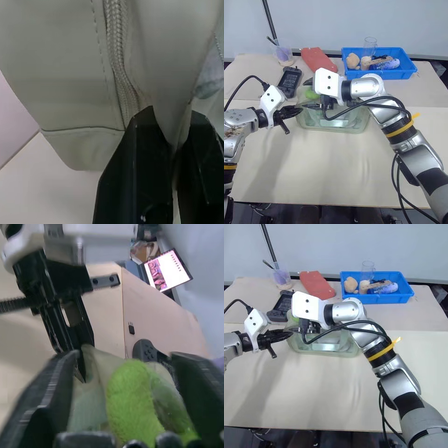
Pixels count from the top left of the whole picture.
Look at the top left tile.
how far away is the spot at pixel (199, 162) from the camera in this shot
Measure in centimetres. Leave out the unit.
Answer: 6.5
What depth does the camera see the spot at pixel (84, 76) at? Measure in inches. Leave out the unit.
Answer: 4.2
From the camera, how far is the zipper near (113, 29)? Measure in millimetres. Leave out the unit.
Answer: 91
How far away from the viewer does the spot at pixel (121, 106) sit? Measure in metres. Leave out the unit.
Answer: 0.116
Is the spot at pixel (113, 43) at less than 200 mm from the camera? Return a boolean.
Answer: true
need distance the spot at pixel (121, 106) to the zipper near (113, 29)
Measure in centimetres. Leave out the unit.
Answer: 3.3
